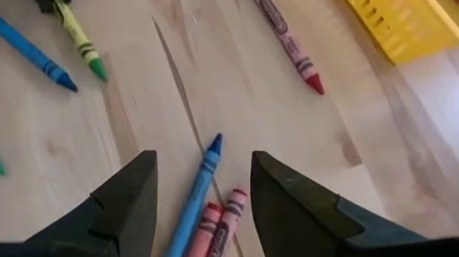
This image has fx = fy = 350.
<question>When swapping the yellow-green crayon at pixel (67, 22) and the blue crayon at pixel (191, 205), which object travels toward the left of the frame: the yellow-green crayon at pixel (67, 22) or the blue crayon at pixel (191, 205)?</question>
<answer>the blue crayon</answer>
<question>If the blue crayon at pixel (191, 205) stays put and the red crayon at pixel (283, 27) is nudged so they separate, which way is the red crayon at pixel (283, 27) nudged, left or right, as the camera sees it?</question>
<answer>right</answer>
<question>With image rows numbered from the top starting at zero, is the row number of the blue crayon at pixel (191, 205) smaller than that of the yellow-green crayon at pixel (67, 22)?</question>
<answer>no</answer>
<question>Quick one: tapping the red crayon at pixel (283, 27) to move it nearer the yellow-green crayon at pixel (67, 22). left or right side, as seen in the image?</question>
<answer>right</answer>
